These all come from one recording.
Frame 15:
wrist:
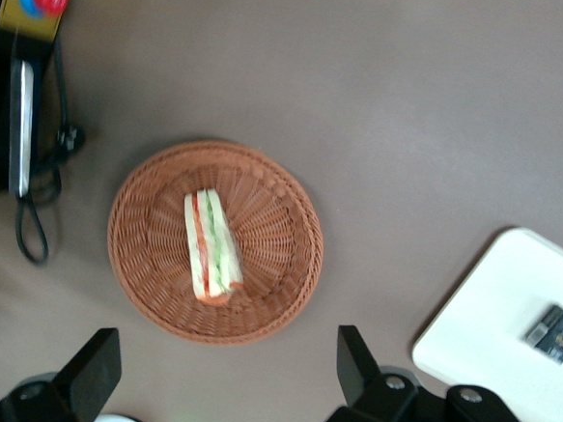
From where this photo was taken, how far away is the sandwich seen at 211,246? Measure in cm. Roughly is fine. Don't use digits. Forty-seven centimetres
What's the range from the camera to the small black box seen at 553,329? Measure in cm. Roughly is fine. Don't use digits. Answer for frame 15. Fifty-five centimetres
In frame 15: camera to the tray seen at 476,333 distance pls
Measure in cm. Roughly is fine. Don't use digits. Fifty-eight centimetres
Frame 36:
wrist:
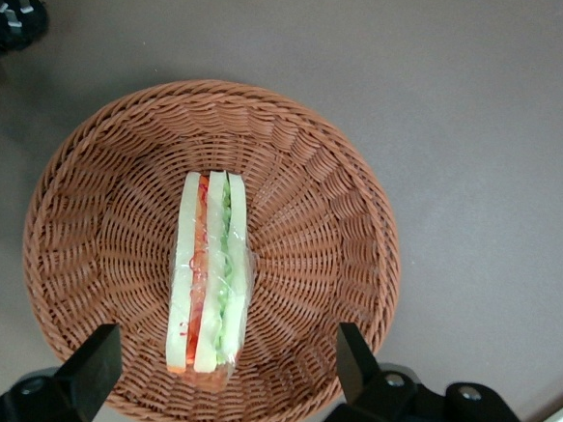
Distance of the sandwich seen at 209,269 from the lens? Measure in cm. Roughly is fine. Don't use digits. Twenty-five centimetres
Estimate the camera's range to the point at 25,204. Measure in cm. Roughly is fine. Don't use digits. Thirty-three centimetres
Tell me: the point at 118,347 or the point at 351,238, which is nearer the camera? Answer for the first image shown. The point at 118,347
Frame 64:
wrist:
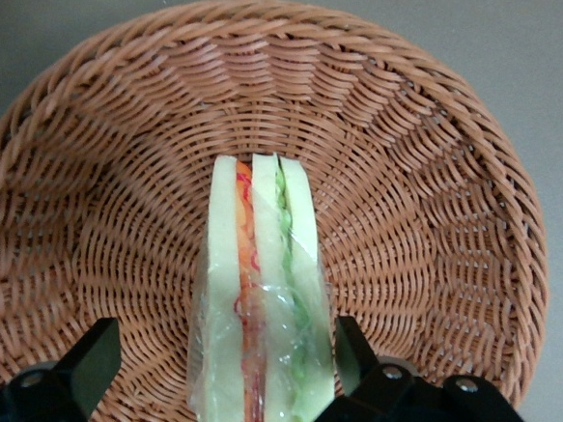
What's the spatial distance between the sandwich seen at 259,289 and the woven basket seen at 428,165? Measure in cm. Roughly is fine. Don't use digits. Twelve centimetres
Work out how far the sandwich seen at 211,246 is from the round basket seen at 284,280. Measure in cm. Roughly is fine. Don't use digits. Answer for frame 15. Fourteen centimetres
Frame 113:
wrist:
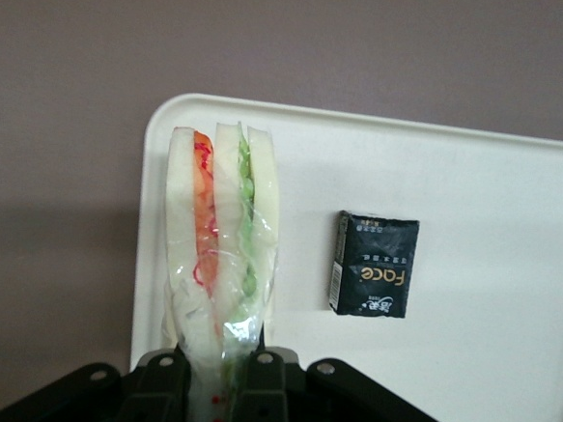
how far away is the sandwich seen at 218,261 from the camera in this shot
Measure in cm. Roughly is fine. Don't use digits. Fourteen centimetres
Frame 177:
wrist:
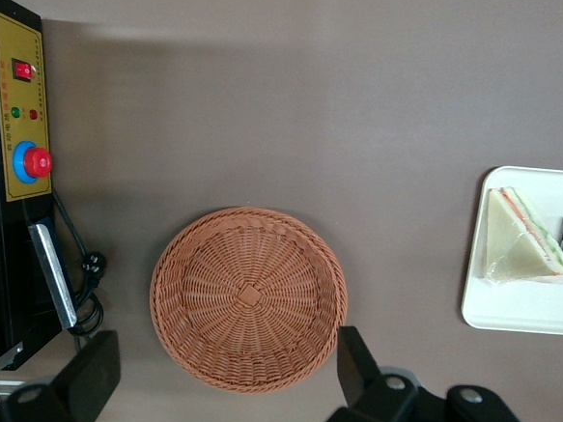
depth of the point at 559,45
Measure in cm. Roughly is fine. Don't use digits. Fifty-five centimetres
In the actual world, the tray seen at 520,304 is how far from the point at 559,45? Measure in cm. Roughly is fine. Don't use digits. Forty centimetres
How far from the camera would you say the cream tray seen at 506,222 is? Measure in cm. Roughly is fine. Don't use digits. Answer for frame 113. Thirty-one centimetres
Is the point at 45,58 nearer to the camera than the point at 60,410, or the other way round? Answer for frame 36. The point at 60,410
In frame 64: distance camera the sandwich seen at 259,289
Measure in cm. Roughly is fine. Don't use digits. Fifteen centimetres
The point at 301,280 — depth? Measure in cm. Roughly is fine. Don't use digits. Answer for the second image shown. Thirty-three centimetres
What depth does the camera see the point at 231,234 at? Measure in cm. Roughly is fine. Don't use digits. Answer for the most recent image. Fifty-eight centimetres
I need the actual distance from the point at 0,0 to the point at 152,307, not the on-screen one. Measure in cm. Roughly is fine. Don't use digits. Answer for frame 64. Nineteen centimetres
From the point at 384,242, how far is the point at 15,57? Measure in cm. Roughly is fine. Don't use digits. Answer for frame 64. Twenty-four centimetres
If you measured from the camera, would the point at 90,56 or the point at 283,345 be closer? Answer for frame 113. The point at 90,56
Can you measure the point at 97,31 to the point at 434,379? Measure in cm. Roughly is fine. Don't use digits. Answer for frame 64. Twenty-eight centimetres
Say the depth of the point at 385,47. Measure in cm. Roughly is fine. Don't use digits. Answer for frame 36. Thirty-one centimetres
